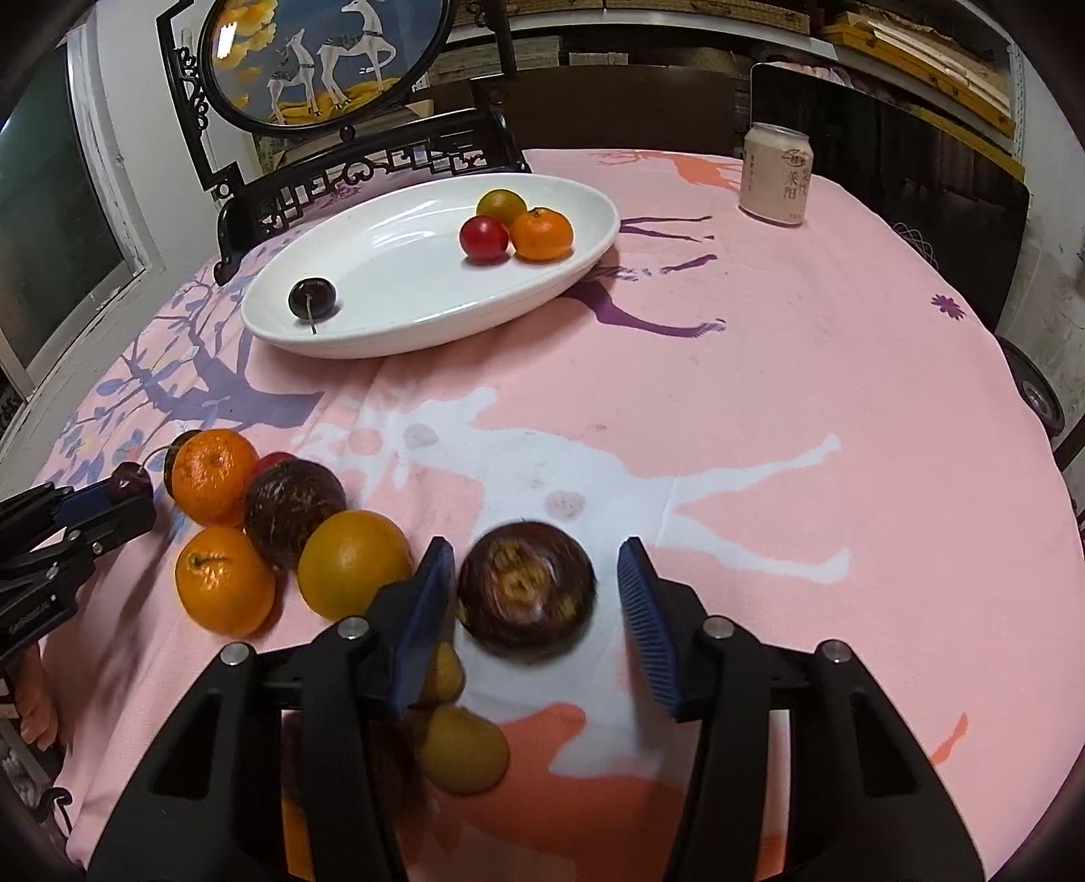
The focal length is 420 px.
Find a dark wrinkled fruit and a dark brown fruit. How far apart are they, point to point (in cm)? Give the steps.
Dark wrinkled fruit: pixel (291, 497), depth ≈ 11.4 cm
Dark brown fruit: pixel (525, 589), depth ≈ 10.2 cm
Gap across the image ≈ 7.7 cm
Depth gap = 11.4 - 10.2 = 1.2 cm
Distance = sqrt(gap across the image^2 + depth gap^2) = sqrt(7.7^2 + 1.2^2) = 7.8 cm
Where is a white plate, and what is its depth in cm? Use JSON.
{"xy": [408, 289], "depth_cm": 24.2}
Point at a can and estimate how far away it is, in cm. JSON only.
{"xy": [778, 167], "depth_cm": 24.7}
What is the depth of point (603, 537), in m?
0.13
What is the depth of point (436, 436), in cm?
16.8
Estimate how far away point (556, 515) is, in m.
0.14
